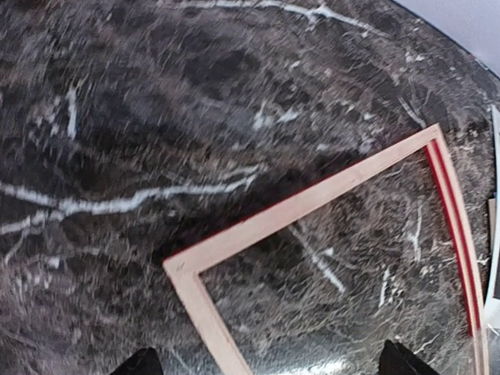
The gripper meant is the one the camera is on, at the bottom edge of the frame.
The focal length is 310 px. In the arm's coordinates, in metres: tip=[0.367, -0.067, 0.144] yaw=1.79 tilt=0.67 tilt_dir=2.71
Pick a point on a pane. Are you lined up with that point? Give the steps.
Pane: at (361, 274)
Spot straight below the gripper: (197, 301)
Offset right in the picture ≈ 0.159 m
Offset up in the picture ≈ 0.004 m
Picture right, in the arm's axes = (cos(yaw), sin(yaw)) = (cos(1.79), sin(1.79)) = (-0.217, 0.976)
Picture up, in the arm's axes = (-sin(yaw), cos(yaw)) = (-0.976, -0.217)
Move = offset right * picture right + offset up * picture up = 0.159 * (-0.217, 0.976) + 0.004 * (-0.976, -0.217) = (-0.038, 0.154) m
Goal = tip + move = (0.367, -0.067) + (-0.038, 0.154) = (0.329, 0.087) m
Length of the move = sqrt((-0.038)^2 + 0.154^2) = 0.159 m
Lined up (within 0.02 m)? 0.159 >= 0.02, so no
